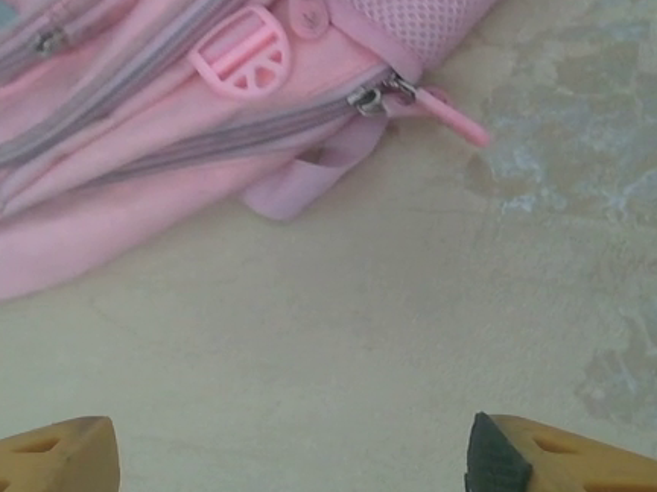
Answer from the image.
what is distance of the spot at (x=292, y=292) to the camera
22.8cm
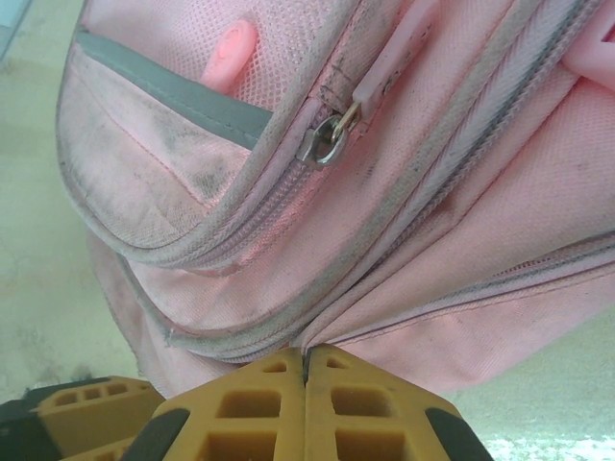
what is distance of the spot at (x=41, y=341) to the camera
48.6cm
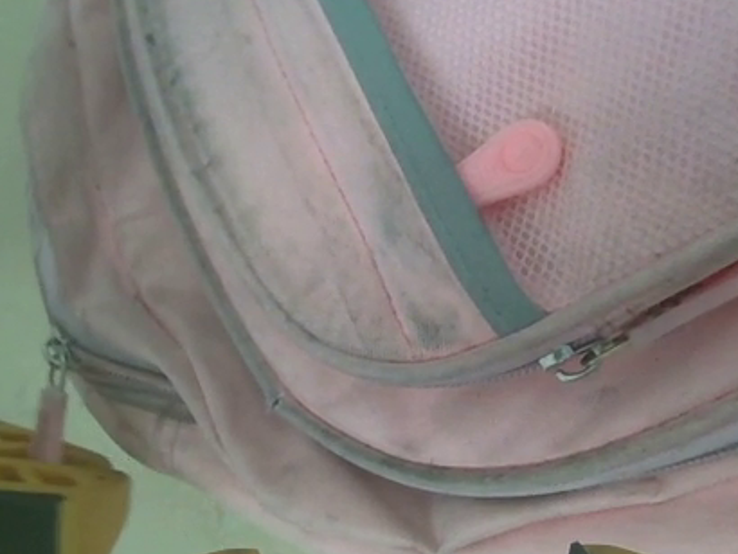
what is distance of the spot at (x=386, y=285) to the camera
15.0cm
